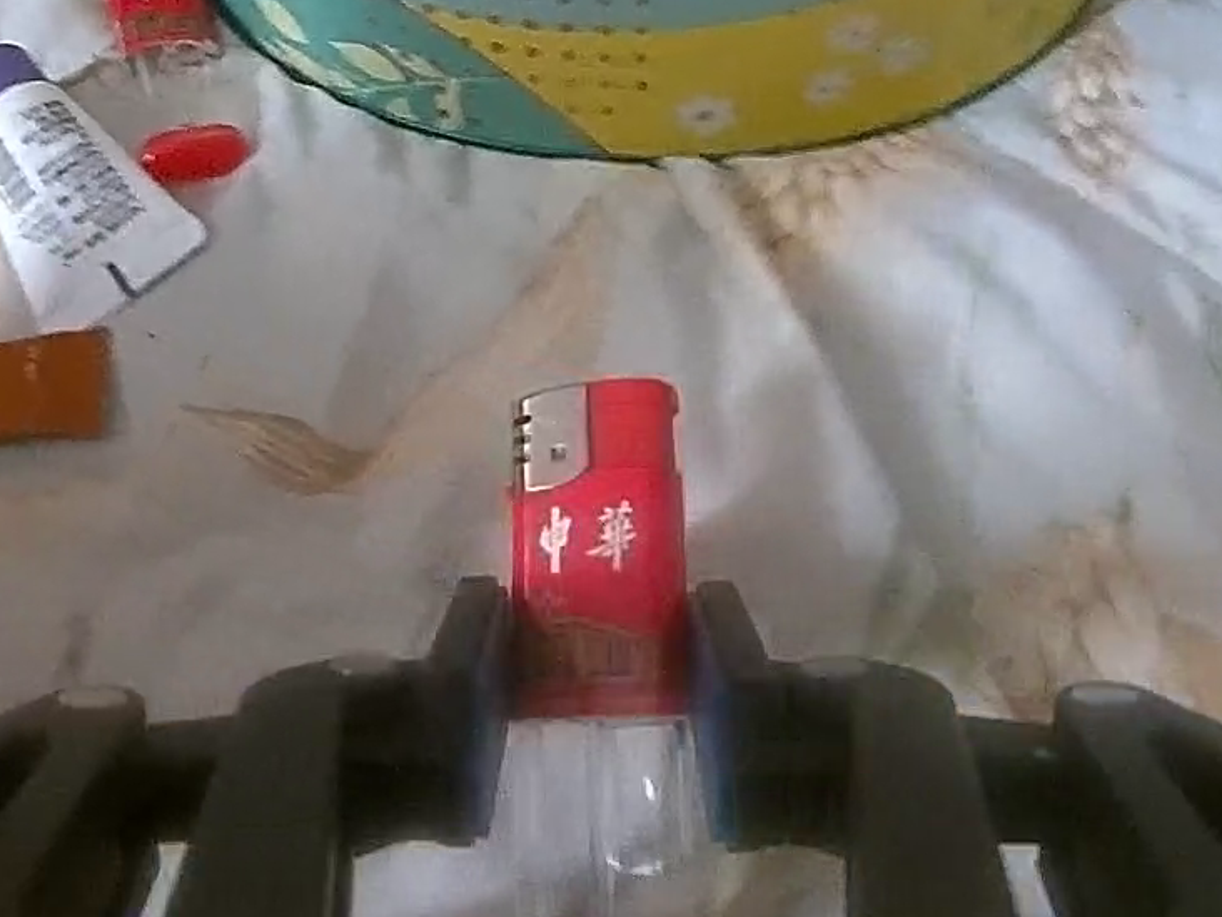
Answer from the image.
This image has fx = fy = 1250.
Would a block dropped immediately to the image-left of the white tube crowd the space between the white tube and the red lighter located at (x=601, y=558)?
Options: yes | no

no

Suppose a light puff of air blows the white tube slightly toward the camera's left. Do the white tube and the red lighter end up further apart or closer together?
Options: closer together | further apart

further apart

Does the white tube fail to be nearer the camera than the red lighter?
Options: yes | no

yes

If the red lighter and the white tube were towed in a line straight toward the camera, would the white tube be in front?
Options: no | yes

no

